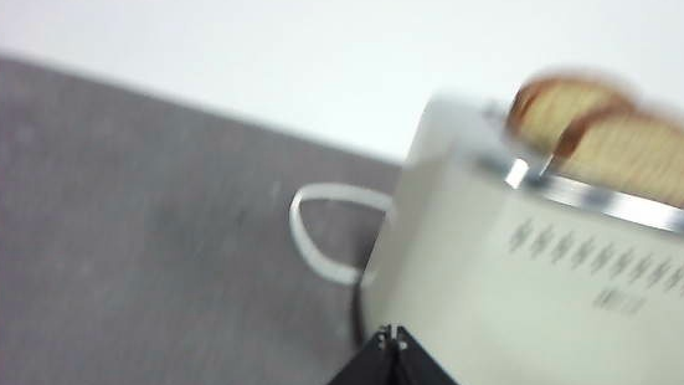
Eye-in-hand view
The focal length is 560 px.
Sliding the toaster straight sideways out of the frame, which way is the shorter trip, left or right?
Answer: Right
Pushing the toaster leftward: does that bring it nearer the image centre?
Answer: Yes
